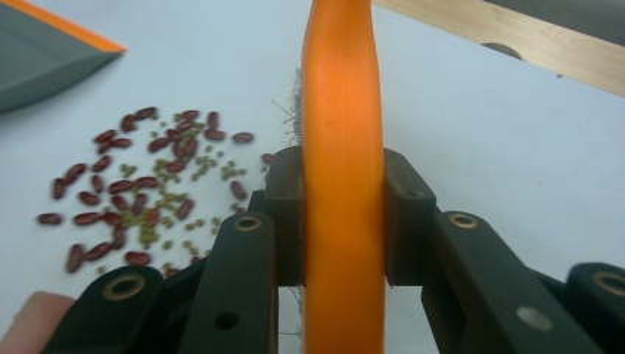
| lens-to-surface at (120, 30) distance | 12 inches |
| extra depth of the beans seen at (139, 193) over the orange brush handle seen at (342, 183) | 6 inches |
| camera depth of the surface at (87, 161) | 9 inches |
| depth reading for the surface at (196, 219) | 8 inches |
| lens-to-surface at (134, 49) distance | 11 inches |
| less depth (the surface at (357, 292) vs the surface at (183, 52)) | the surface at (357, 292) |
| depth of the surface at (291, 208) | 3 inches |
